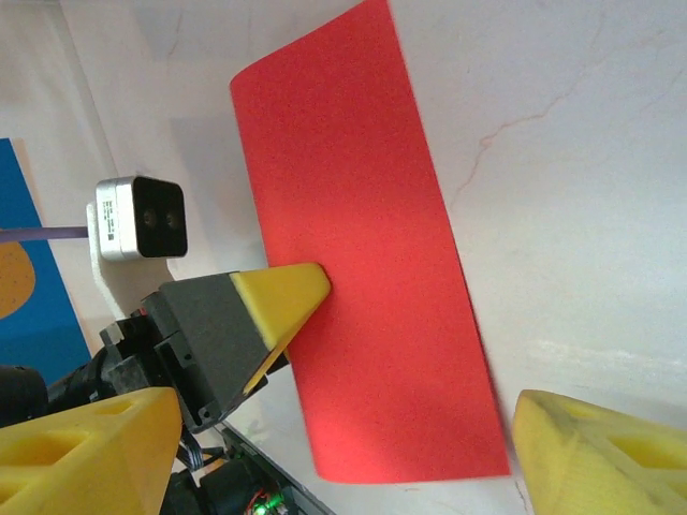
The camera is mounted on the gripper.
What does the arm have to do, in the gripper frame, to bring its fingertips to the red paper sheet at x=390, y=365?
0.019 metres right, 0.053 metres down and 0.075 metres forward.

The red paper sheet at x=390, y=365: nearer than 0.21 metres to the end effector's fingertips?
Yes.

